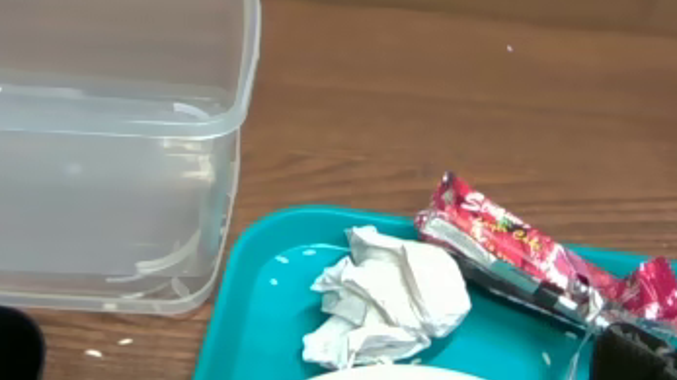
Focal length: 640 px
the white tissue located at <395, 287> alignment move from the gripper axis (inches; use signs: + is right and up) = [1.8, -4.5]
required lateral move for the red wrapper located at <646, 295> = right
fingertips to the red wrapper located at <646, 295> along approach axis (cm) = 14.2
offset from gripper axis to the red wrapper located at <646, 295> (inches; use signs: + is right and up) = [6.1, -4.5]
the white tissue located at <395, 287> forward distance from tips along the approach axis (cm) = 14.7
